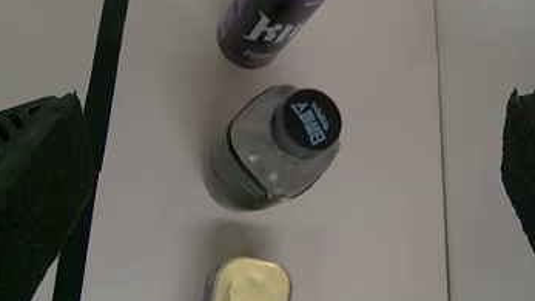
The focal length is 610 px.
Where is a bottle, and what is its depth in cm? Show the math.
Location: (275, 148)
Edges: (238, 114), (310, 186)
Size in the image = sqrt((310 - 238)**2 + (186 - 114)**2) = 102 px
Actual size ~ 6.4 cm
Distance from the camera = focal length * actual size / size in the image = 610 * 6.4 / 102 = 38.3 cm
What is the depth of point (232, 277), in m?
0.423
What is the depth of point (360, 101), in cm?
56.5
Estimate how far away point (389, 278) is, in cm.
51.7
